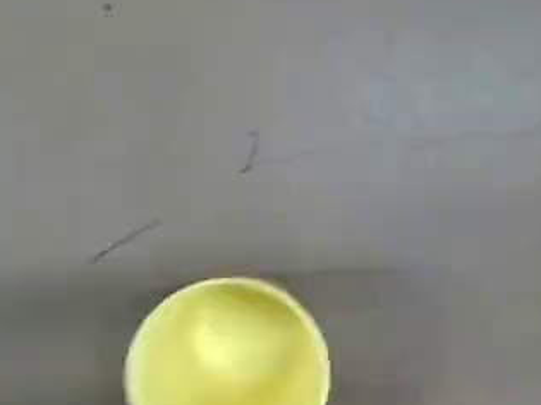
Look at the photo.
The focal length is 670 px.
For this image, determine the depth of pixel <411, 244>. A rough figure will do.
327 millimetres.
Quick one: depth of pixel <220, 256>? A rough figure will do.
334 millimetres.
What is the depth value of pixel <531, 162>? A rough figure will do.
322 millimetres.
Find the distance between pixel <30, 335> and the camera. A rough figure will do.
341 millimetres.
